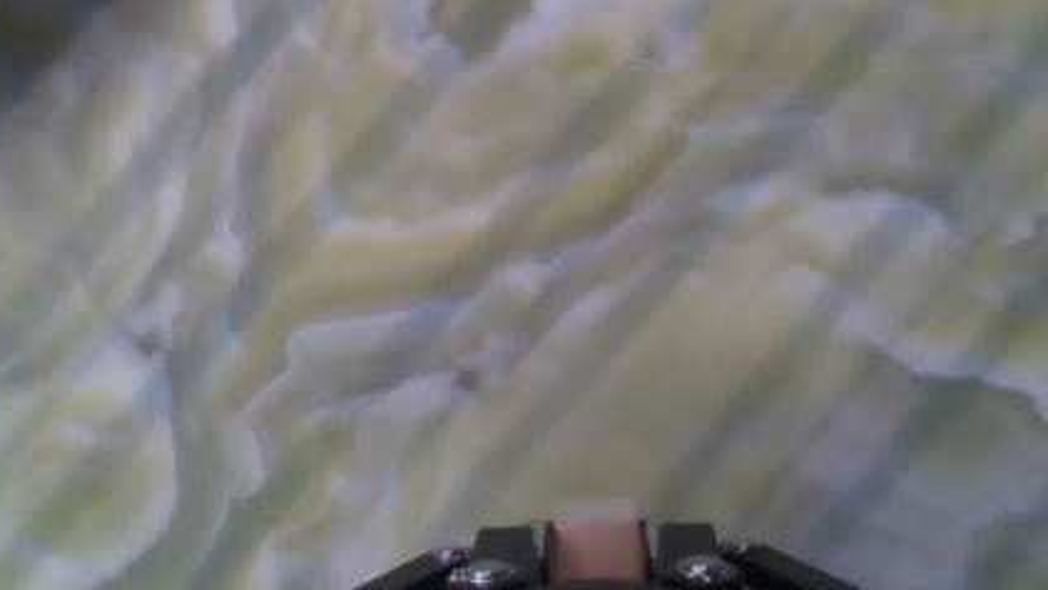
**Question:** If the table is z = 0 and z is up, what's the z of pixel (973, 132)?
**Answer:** Its height is 0 millimetres.

